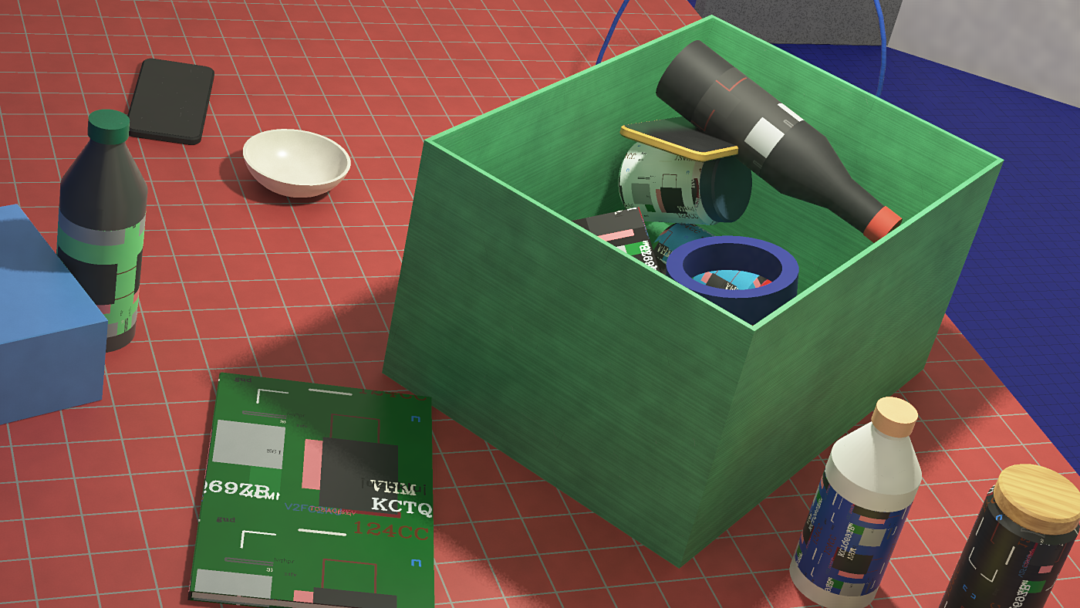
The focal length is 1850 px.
The distance of the jar located at (x=1017, y=542) from the phone located at (x=679, y=139) is about 43 centimetres.
The range from the camera to the jar located at (x=1017, y=542) is 128 centimetres.
The z-distance from the camera to the bottle located at (x=768, y=137) is 153 centimetres.
The spot at pixel (x=291, y=300) appears at a camera distance of 156 centimetres.
The camera is separated from the bowl located at (x=295, y=162) by 173 centimetres.
Relative to the spot at pixel (x=858, y=310), the spot at pixel (x=403, y=134) is further back by 41 centimetres.
How much farther the spot at pixel (x=935, y=55) is than the spot at pixel (x=626, y=224) from the camera: 295 centimetres.
